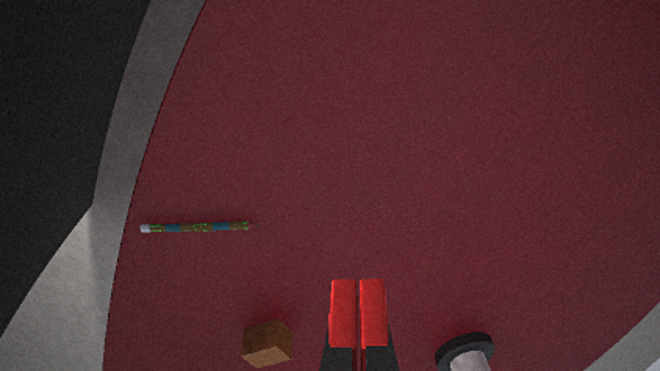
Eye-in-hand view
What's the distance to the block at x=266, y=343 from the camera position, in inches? The distance between the lens and the block at x=266, y=343 is 15.2 inches.
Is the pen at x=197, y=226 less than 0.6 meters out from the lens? yes
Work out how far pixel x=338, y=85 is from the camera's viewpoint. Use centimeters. The range from the camera to pixel x=338, y=85 is 27.0 centimeters.
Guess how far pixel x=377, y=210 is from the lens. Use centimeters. The camera is separated from pixel x=377, y=210 by 33.3 centimeters.
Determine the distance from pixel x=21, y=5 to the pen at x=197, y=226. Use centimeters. The distance of pixel x=21, y=5 from the pen at x=197, y=226 is about 41.6 centimeters.
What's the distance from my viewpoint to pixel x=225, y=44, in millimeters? Pixel x=225, y=44 has a depth from the camera of 249 millimeters.
